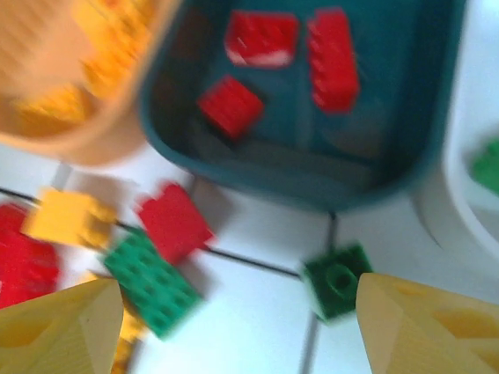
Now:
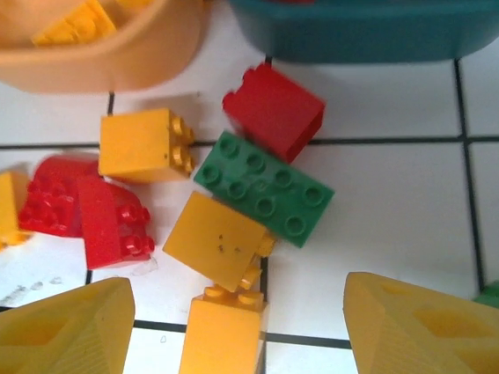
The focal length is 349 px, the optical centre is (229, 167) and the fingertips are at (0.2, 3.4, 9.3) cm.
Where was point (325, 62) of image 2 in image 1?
[234, 190]
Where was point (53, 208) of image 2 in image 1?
out of view
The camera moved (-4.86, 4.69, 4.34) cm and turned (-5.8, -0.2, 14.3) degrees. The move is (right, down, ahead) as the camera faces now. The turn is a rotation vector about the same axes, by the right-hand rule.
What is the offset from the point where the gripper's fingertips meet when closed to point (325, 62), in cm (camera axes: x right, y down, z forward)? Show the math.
In image 1: (234, 190)
Lens distortion: small
Corrected for the turn = (234, 190) rotated by (5.8, 0.2, -14.3) degrees = (236, 153)
Parallax in y = 153 - 62 = 91 px
Pixels from centre = 153 - 167 = -14 px
Depth = (focal length · move down - pixels from centre · move ahead) / parallax = (349 · 4.69 - (-14) · 4.34) / 91 = (1636.81 - (-60.76)) / 91 = 1697.57 / 91 = 18.7 cm
Right of the camera = (x - centre x) · depth / focal length = (325 - 229) · 18.7 / 349 = 5.1 cm
Down from the camera = (y - centre y) · depth / focal length = (62 - 167) · 18.7 / 349 = -5.6 cm
From the fingertips = (right, down, depth) - fingertips = (5.1, -5.6, 18.7) - (0.2, 3.4, 9.3) = (4.9, -9.0, 9.4) cm
If I closed now, would that point be between the fingertips? no
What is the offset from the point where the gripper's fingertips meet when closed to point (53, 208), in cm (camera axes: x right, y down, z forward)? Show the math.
In image 1: out of view, so can't triangulate
Depth by eye ≈ 19.0 cm
Right of the camera = (x - centre x) · depth / focal length = (53 - 229) · 19.0 / 349 = -9.6 cm
Down from the camera = (y - centre y) · depth / focal length = (208 - 167) · 19.0 / 349 = 2.2 cm
From the fingertips = (right, down, depth) - fingertips = (-9.6, 2.2, 19.0) - (0.2, 3.4, 9.3) = (-9.8, -1.2, 9.7) cm
If I closed now, would that point be between the fingertips? no
